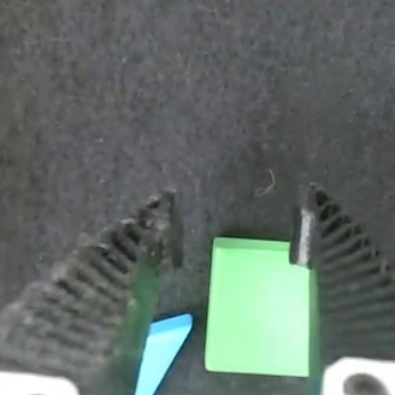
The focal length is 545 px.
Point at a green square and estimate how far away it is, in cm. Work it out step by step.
Pixel: (259, 309)
Endpoints: (256, 373), (264, 240)
Apparent size = sqrt((264 - 256)^2 + (373 - 240)^2) = 133 px
True size: about 3.5 cm
Distance from the camera = focal length * true size / apparent size = 545 * 3.5 / 133 = 14.3 cm
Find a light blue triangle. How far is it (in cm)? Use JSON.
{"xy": [157, 352], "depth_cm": 13.9}
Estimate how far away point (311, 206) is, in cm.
11.8
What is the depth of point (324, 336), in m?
0.09
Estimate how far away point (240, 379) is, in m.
0.15
